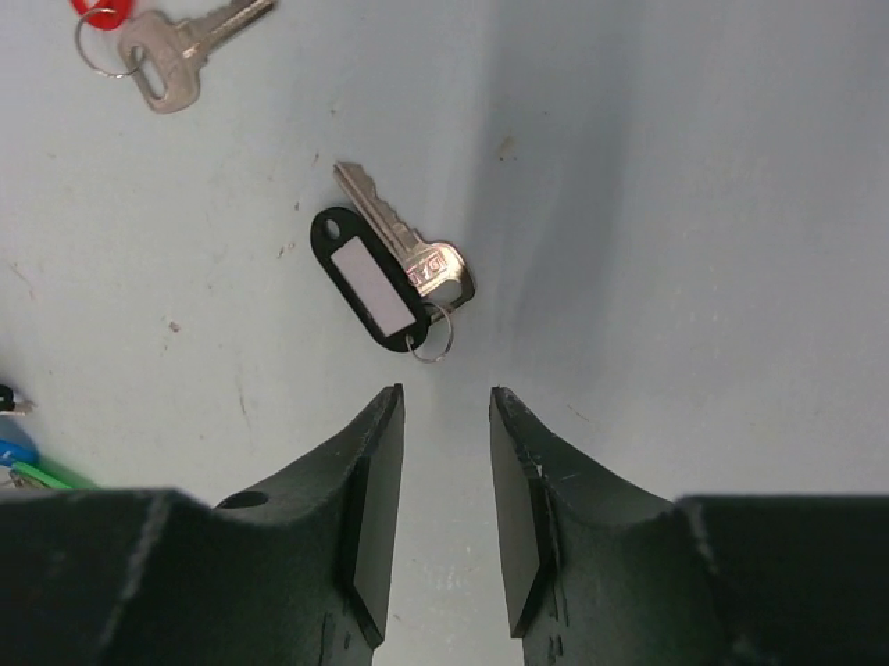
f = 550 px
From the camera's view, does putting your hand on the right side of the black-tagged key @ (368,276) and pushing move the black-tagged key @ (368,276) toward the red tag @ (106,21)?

yes

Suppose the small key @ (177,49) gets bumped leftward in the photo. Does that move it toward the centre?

no

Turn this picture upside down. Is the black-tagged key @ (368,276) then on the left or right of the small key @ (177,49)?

left

